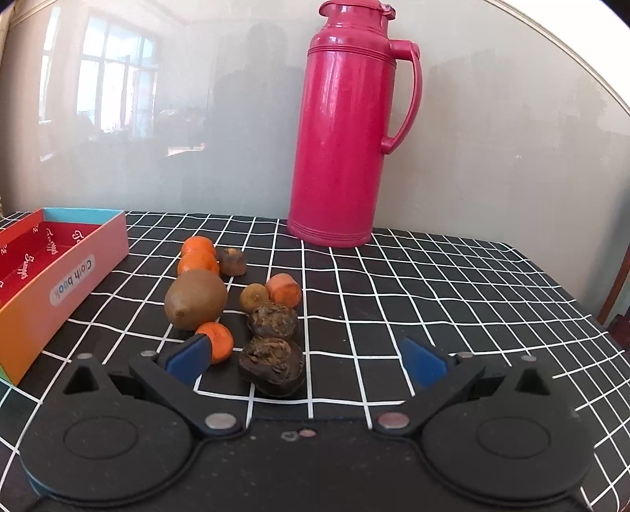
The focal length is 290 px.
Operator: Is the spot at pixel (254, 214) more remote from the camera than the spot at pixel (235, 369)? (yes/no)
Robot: yes
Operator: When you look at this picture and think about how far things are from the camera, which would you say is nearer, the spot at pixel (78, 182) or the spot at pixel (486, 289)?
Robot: It looks like the spot at pixel (486, 289) is nearer.
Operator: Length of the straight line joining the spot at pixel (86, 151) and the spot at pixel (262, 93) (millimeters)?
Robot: Best guess: 381 millimeters.
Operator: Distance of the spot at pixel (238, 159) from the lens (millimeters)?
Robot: Depth: 476 millimeters.
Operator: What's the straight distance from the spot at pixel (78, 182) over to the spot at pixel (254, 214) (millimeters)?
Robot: It's about 407 millimeters.
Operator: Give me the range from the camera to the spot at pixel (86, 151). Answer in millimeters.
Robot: It's about 437 millimeters away.
